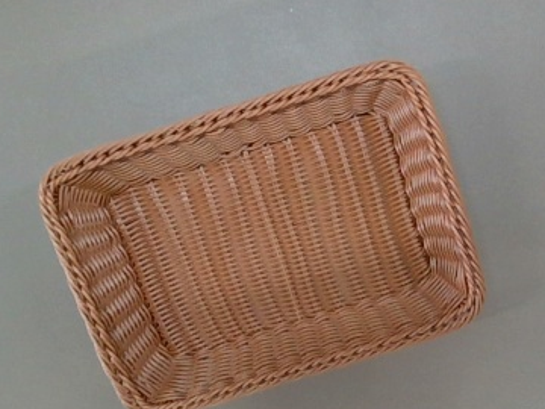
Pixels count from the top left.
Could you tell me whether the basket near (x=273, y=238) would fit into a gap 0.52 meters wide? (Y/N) Y
